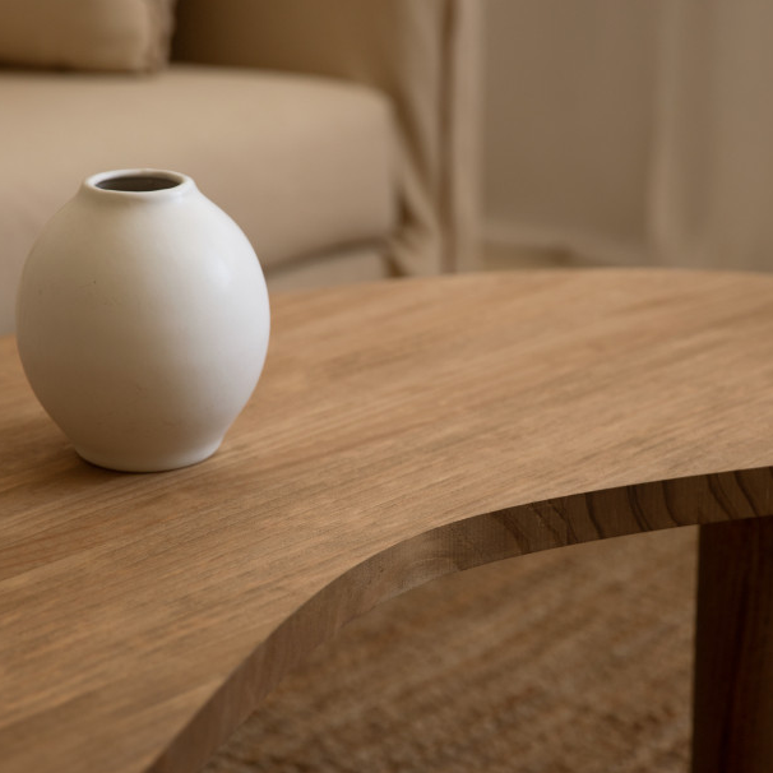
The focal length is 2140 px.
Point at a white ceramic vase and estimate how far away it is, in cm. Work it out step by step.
Position in the image: (143, 322)
Endpoints: (135, 171), (148, 470)
Size in pixels = sqrt((148 - 135)^2 + (470 - 171)^2) = 299 px
True size: about 18.4 cm
Distance = focal length * true size / size in pixels = 2140 * 18.4 / 299 = 131.7 cm
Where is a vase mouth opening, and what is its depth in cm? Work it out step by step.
Position in the image: (138, 181)
Endpoints: (86, 183), (191, 181)
Size in pixels = sqrt((191 - 86)^2 + (183 - 181)^2) = 105 px
True size: about 6.7 cm
Distance = focal length * true size / size in pixels = 2140 * 6.7 / 105 = 136.6 cm
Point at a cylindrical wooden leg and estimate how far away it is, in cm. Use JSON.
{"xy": [743, 725], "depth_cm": 159.4}
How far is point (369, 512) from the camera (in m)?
1.30
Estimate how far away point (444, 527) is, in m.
1.28
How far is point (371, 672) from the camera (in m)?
2.10
